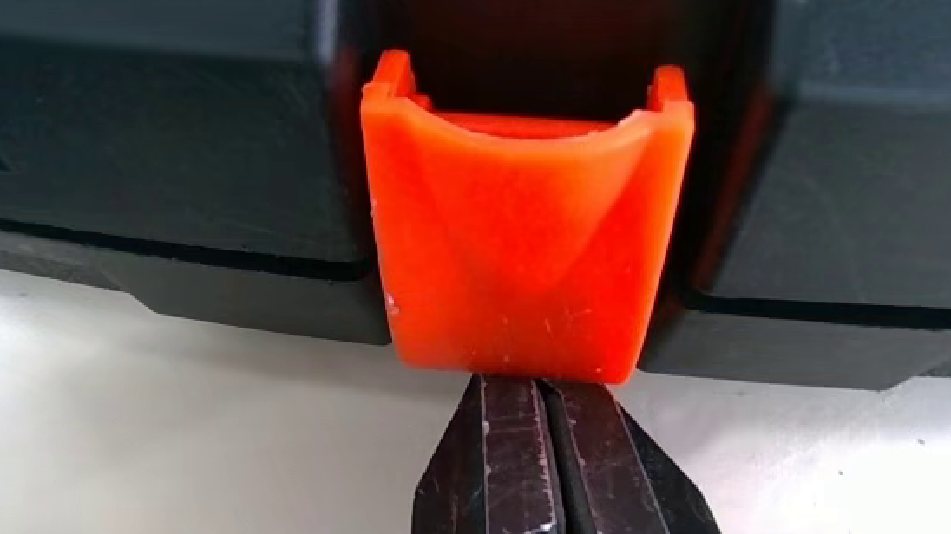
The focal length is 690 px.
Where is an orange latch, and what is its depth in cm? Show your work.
Location: (523, 229)
Edge pixels: (371, 209), (671, 226)
Span in the image = sqrt((671 - 371)**2 + (226 - 209)**2) = 300 px
Actual span ~ 2.7 cm
Depth = focal length * actual span / span in the image = 690 * 2.7 / 300 = 6.2 cm
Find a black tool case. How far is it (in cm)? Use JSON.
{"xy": [150, 122], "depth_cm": 6.0}
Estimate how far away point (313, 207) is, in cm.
6.7
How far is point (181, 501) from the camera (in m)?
0.102
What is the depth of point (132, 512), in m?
0.102
